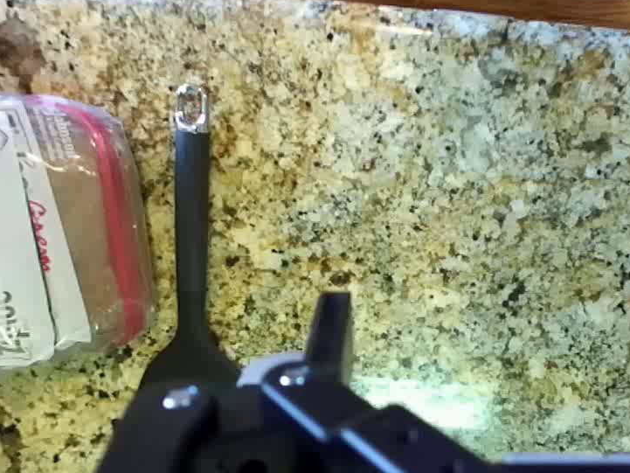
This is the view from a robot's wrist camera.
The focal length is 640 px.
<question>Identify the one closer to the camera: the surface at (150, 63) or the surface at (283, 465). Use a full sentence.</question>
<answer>Weighing the surface at (150, 63) against the surface at (283, 465) for camera distance, the nearer is the surface at (283, 465).</answer>
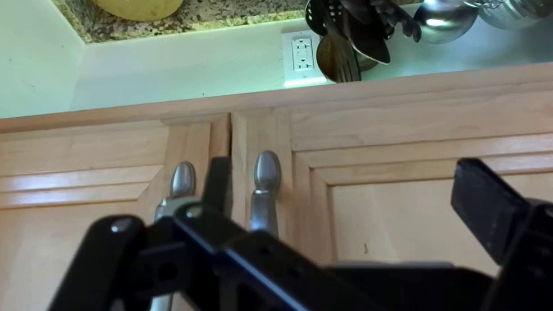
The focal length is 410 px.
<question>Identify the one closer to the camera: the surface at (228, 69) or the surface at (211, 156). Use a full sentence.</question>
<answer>Weighing the surface at (228, 69) against the surface at (211, 156) for camera distance, the nearer is the surface at (211, 156).</answer>
